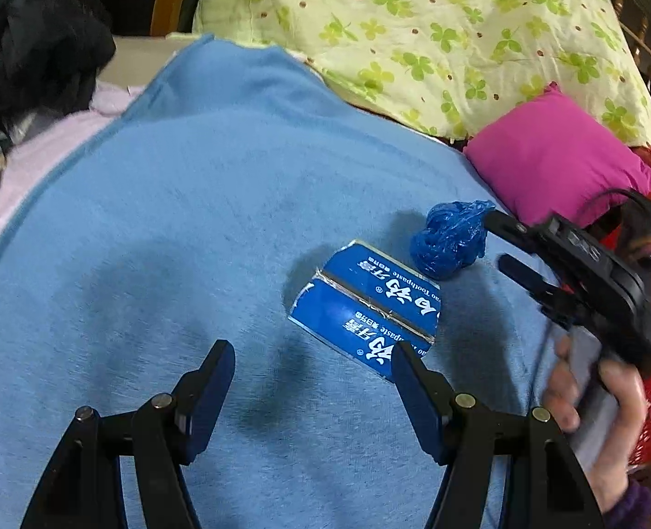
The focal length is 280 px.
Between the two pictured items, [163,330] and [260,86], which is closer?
[163,330]

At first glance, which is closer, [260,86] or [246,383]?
[246,383]

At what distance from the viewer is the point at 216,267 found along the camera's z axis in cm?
18.5

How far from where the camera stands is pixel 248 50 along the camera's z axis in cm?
37.9

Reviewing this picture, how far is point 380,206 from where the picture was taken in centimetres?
29.7

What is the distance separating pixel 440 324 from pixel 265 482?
0.176m

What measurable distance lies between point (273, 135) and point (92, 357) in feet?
1.050

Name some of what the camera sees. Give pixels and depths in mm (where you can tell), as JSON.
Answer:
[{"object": "green quilt", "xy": [427, 25]}, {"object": "pink pillow", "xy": [555, 159]}, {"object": "flat blue toothpaste box", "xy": [367, 308], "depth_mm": 167}]

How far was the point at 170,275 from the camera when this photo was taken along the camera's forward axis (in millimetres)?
167

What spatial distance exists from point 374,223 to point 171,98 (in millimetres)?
349

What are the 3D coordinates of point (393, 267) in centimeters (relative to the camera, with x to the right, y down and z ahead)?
(4.9, 0.2, 19.9)

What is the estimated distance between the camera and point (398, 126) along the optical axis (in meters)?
0.547

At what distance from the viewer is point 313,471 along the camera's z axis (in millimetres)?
121

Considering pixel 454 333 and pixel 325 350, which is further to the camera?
pixel 454 333

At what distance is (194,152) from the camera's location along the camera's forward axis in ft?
0.857

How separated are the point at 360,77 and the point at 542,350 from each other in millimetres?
685

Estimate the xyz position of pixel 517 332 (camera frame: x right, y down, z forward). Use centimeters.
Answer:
(20.8, 7.1, 24.4)

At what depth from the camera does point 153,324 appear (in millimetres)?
143
